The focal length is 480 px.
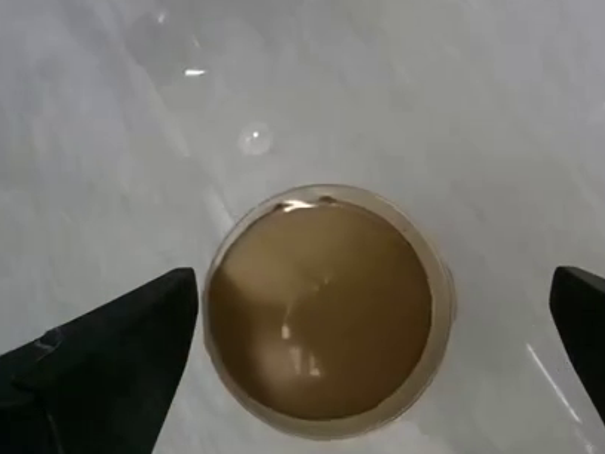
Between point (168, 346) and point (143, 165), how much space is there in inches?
6.89

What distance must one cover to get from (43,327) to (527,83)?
265mm

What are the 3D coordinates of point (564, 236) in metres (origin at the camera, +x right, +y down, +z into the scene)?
(0.120, 0.004, 0.212)

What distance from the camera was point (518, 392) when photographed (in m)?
0.21

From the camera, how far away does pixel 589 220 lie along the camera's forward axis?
0.21m

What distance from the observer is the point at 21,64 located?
27.2cm

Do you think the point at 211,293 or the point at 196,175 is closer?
the point at 211,293

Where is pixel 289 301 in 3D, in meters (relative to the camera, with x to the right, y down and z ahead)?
(-0.003, 0.018, 0.116)

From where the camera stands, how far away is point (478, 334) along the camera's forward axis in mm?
214

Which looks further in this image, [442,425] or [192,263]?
[192,263]

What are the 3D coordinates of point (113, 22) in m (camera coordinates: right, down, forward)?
(-0.101, -0.110, 0.265)

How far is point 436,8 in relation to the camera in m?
0.23

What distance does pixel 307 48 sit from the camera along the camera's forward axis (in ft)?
0.80

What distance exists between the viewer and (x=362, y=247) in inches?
4.46

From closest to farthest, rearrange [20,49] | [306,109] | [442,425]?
1. [442,425]
2. [306,109]
3. [20,49]

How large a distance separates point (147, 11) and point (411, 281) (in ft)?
0.74

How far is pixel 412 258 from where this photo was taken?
0.362 ft

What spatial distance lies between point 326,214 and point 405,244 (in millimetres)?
20

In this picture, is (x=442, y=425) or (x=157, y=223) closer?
(x=442, y=425)

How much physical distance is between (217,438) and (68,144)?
166mm

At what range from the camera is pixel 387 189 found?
0.748 feet

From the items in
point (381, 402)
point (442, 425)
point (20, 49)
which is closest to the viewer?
point (381, 402)
